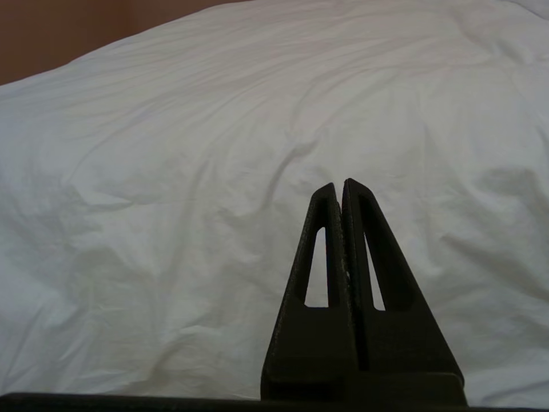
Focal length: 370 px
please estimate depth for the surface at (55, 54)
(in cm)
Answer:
roughly 195.7 cm
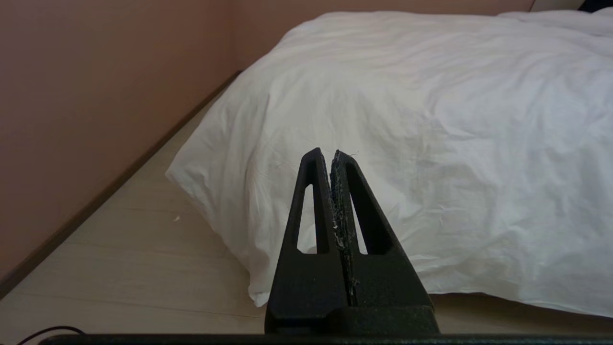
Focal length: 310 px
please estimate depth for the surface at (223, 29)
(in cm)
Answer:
roughly 237.9 cm
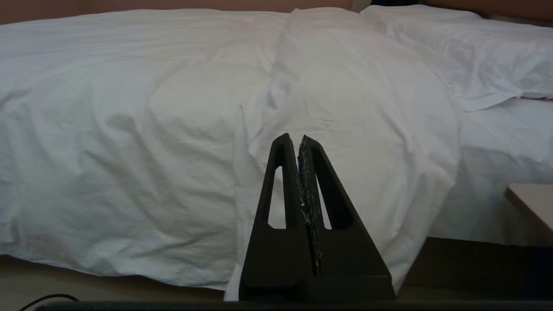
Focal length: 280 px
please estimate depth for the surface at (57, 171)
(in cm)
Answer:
roughly 55.1 cm
